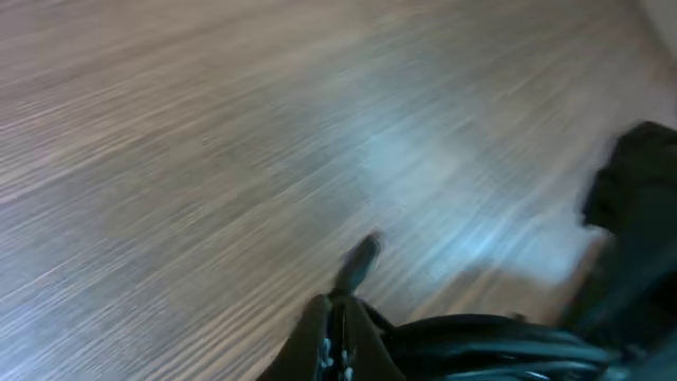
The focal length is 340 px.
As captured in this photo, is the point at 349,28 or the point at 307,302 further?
the point at 349,28

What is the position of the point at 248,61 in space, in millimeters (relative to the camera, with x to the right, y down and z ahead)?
(-71, -102, 268)

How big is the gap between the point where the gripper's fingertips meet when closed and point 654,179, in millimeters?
121

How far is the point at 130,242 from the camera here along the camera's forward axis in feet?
0.693

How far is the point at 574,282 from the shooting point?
37.9 cm

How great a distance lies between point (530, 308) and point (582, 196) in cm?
17.1

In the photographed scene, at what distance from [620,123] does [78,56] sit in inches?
25.00

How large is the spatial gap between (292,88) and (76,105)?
0.146 m

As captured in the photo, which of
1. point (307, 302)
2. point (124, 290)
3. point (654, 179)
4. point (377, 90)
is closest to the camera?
point (654, 179)

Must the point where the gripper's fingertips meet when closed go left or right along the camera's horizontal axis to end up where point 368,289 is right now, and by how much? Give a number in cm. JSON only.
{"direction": "right", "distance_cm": 2.4}

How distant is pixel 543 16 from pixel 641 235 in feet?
1.520

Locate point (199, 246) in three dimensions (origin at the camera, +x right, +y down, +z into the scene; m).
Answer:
(-0.093, 0.036, 0.227)

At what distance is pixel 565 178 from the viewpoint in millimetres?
409

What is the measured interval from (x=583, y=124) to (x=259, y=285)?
45.9 centimetres

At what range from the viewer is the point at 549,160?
0.403m

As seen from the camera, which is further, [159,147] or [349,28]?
[349,28]

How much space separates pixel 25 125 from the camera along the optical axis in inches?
7.91

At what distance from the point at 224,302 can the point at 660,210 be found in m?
0.226

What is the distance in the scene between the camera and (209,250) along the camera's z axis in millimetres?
230

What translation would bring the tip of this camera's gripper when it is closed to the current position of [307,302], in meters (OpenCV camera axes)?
(-0.022, 0.047, 0.155)

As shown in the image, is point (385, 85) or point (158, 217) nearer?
point (158, 217)

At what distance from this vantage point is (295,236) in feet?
0.840

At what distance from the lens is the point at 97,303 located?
19.8 centimetres

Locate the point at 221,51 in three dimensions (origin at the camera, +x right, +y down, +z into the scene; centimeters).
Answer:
(-9.0, -10.7, 26.1)

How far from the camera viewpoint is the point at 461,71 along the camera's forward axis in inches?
14.54

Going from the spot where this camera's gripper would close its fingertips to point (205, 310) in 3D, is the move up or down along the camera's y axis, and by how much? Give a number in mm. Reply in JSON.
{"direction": "down", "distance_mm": 43}

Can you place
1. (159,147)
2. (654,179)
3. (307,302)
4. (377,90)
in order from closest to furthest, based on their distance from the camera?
(654,179) → (159,147) → (307,302) → (377,90)
